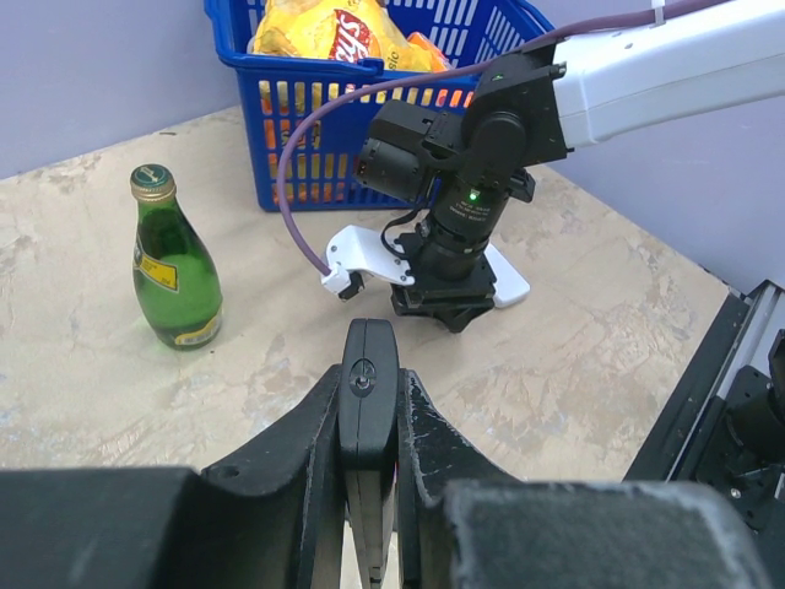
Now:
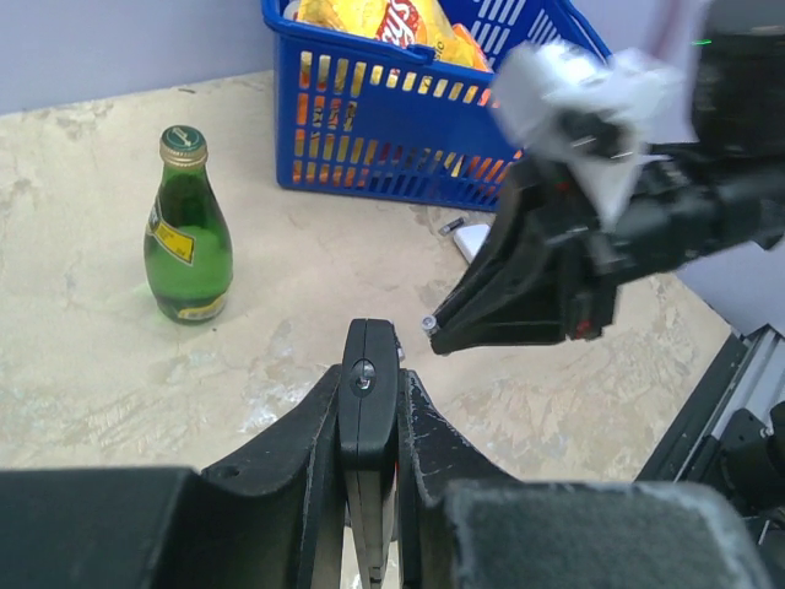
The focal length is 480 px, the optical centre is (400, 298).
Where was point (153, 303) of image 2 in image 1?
[152, 334]
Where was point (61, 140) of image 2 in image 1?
[56, 195]
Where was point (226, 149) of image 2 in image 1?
[209, 182]
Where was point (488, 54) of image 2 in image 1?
[450, 57]
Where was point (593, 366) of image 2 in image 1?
[588, 342]
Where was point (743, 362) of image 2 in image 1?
[746, 321]
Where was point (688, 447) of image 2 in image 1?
[695, 411]
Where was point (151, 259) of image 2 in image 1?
[142, 292]
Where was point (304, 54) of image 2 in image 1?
[262, 83]
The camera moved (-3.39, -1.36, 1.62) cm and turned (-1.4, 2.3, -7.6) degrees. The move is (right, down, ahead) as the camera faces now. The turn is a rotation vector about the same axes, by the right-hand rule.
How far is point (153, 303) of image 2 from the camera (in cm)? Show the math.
In image 1: (152, 334)
Lens distortion: small
Corrected for the turn = (152, 334) rotated by (1.4, -2.3, 7.6) degrees = (125, 288)
Parallax in x = 125 - 153 = -28 px
Pixels from centre = 125 - 400 = -275 px
Depth = (focal length * move right - pixels from centre * move ahead) / parallax = (480 * (-3.39) - (-275) * 1.62) / (-28) = (-1627.2 - (-445.5)) / (-28) = -1181.7 / (-28) = 42.2 cm
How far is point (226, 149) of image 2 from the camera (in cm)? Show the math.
In image 1: (209, 182)
Lens distortion: small
Corrected for the turn = (209, 182) rotated by (1.4, -2.3, 7.6) degrees = (203, 141)
Parallax in x = 203 - 226 = -23 px
Pixels from centre = 203 - 400 = -197 px
Depth = (focal length * move right - pixels from centre * move ahead) / parallax = (480 * (-3.39) - (-197) * 1.62) / (-23) = (-1627.2 - (-319.14)) / (-23) = -1308.06 / (-23) = 56.9 cm
